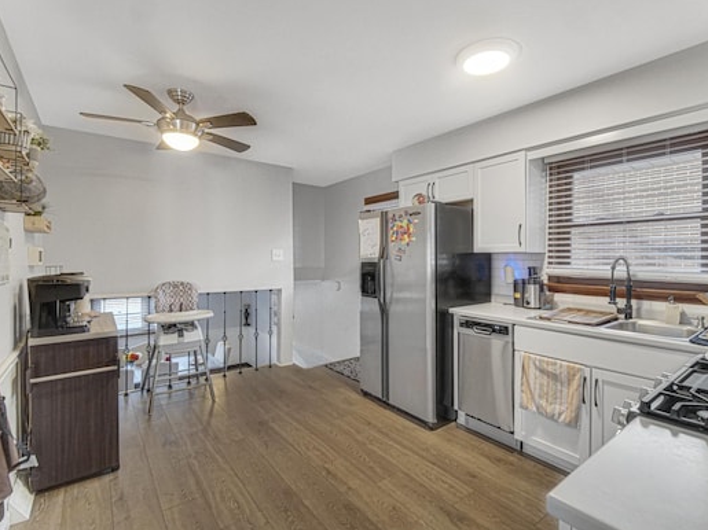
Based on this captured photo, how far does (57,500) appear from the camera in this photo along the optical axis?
2.10 m

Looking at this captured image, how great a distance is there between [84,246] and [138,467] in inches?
81.6

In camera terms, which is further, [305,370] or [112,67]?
[305,370]

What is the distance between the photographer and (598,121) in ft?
7.48

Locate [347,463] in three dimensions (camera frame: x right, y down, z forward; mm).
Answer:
(-37, 1261, 2385)

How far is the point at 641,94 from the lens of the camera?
211 centimetres

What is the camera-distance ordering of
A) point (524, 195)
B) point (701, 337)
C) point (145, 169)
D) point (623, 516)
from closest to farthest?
point (623, 516)
point (701, 337)
point (524, 195)
point (145, 169)

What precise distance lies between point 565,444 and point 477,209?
1751 mm

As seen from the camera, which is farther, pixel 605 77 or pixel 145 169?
pixel 145 169

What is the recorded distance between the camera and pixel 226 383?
12.9 feet

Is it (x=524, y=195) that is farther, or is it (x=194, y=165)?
(x=194, y=165)

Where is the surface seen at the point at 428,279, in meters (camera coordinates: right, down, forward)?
(0.57, 0.11, 2.85)

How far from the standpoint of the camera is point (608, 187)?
249 centimetres

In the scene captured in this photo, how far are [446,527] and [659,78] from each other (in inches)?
104

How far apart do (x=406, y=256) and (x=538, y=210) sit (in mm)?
1047

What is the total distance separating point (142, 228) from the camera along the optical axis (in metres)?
3.73

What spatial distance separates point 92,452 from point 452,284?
8.50ft

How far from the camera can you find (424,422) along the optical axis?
9.52 ft

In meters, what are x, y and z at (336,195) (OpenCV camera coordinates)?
(-0.24, -0.99, 5.40)

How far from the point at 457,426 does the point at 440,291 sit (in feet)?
3.43

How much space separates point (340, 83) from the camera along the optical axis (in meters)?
2.40

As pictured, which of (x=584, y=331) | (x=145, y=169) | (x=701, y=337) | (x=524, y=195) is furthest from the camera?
(x=145, y=169)

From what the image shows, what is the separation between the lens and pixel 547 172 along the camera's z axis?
9.17 ft
